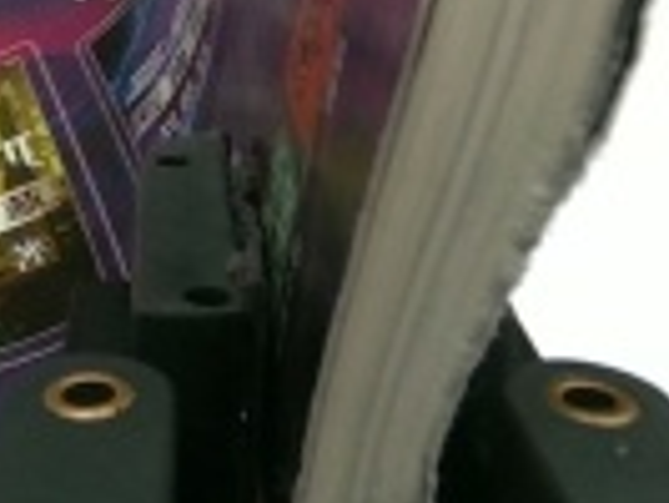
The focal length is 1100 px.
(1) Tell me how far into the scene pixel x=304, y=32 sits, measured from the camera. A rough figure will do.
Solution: 8 centimetres
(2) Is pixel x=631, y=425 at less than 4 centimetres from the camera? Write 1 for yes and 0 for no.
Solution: 0
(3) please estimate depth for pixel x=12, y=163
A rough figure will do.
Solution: 17 centimetres
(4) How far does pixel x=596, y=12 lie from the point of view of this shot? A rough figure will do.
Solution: 6 centimetres
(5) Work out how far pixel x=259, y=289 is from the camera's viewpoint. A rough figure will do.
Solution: 8 centimetres
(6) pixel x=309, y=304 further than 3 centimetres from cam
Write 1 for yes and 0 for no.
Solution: 1
